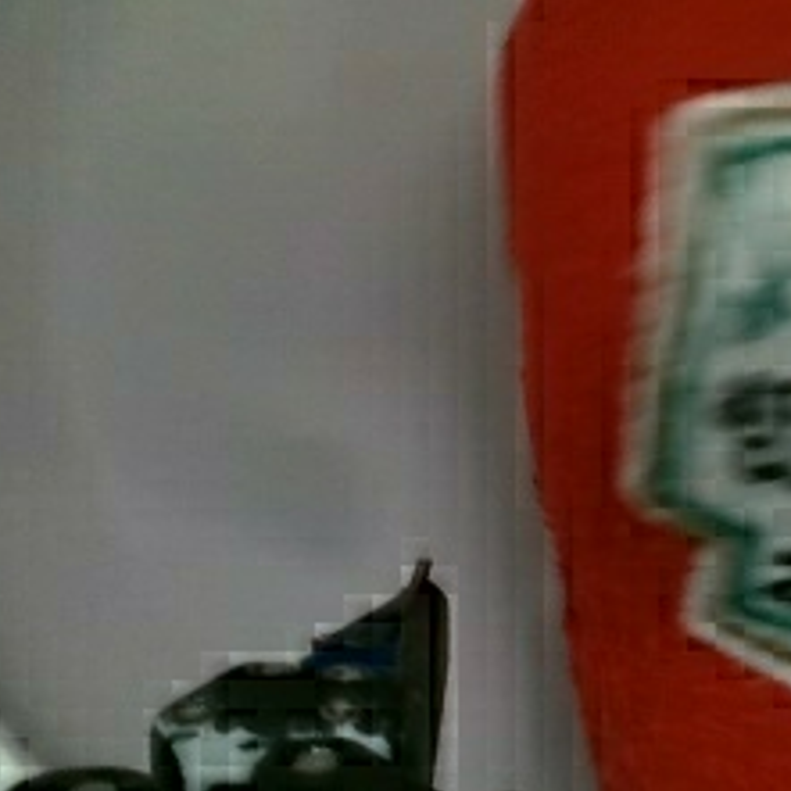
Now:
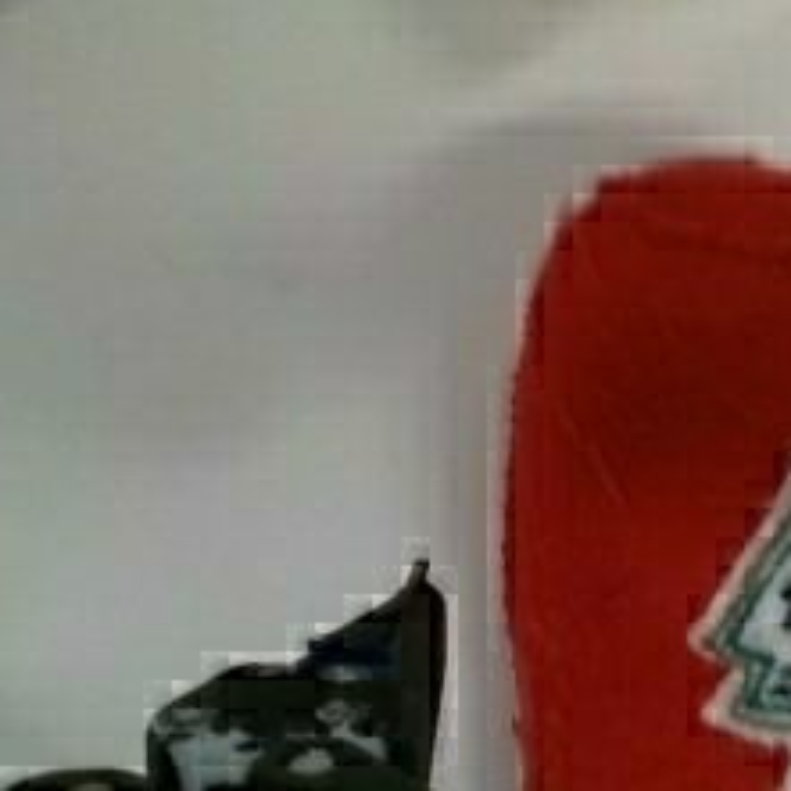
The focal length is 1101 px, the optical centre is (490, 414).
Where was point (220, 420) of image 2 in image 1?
out of view
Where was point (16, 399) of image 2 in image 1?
out of view
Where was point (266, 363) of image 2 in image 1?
out of view
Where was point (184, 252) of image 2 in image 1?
out of view
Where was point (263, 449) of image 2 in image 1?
out of view
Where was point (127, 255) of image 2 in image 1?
out of view
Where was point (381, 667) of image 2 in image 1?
on the gripper
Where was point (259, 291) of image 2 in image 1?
out of view
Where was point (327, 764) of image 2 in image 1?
on the gripper
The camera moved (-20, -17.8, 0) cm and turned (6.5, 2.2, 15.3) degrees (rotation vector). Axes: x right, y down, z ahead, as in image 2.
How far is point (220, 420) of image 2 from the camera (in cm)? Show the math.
Match in image 1: out of view, so can't triangulate
Depth by eye: about 22.2 cm
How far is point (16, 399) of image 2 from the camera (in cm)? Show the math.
Match in image 1: out of view, so can't triangulate
Depth by eye: about 22.1 cm
